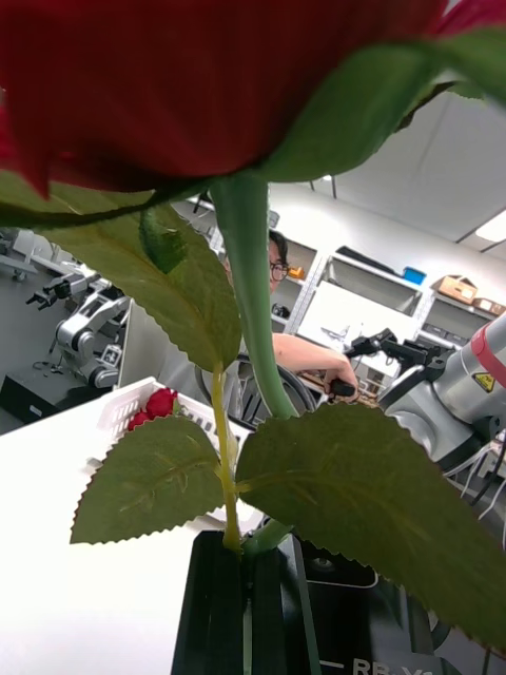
In the comparison between the spot at 15,412 and the spot at 314,195, the closer to the camera is the spot at 15,412.
The estimated depth of the spot at 103,312 from the camera is 2.31 m.
From the viewpoint, the spot at 351,238 is farther than the spot at 124,543 by approximately 5.03 m.
The distance between the camera and the spot at 93,393 comes out to 2.47 m.
